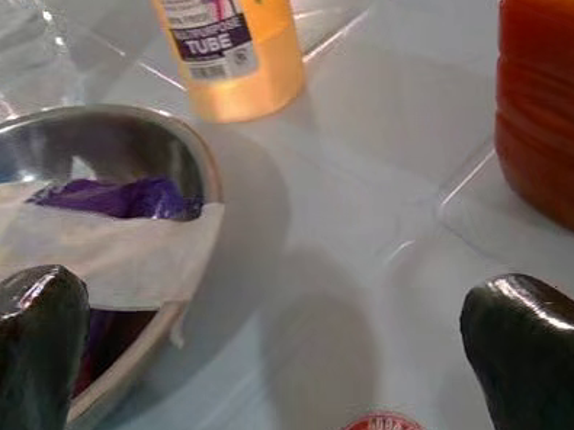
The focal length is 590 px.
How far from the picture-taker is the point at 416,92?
0.867 feet

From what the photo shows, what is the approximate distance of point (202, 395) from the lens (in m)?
0.169

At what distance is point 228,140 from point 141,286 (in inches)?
4.72

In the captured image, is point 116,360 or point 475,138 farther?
point 475,138

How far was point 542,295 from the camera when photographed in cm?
8.8

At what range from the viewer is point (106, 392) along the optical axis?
0.469ft

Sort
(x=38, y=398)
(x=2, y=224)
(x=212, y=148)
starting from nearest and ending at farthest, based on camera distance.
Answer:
(x=38, y=398) → (x=2, y=224) → (x=212, y=148)

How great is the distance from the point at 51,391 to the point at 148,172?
6.12 inches

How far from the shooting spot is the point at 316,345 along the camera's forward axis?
0.575 feet

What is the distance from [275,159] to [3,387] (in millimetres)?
194

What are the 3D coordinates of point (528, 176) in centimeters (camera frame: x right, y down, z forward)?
(7.6, -1.2, 19.5)

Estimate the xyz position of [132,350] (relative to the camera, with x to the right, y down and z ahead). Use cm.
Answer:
(-4.0, 3.5, 14.8)

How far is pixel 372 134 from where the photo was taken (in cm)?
24.8

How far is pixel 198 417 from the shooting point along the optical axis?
163 mm

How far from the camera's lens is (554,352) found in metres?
0.077

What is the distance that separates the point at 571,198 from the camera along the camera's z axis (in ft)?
0.597

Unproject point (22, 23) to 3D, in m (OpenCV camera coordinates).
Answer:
(-0.126, -0.091, 0.275)

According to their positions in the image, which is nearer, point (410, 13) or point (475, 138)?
point (475, 138)

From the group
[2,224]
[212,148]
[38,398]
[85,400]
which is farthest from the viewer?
[212,148]

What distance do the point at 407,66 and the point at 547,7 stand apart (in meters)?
0.119

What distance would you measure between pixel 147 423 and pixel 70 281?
0.090 meters

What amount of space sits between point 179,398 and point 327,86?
170 millimetres
